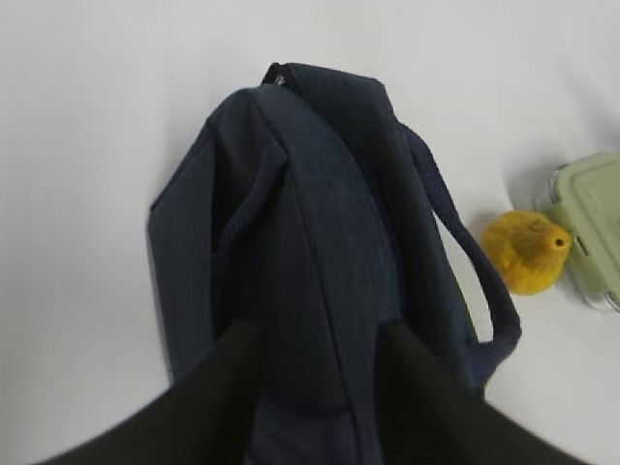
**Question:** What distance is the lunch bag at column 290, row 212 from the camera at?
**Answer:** About 0.225 m from the camera.

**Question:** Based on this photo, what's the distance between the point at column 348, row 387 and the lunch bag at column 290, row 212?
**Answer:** Around 0.082 m.

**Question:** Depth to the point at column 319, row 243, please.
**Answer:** That's 0.211 m.

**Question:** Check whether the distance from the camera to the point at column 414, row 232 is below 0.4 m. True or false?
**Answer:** True.

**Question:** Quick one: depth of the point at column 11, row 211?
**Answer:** Its depth is about 0.353 m.

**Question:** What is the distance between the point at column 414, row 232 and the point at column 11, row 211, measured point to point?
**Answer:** I get 0.298 m.

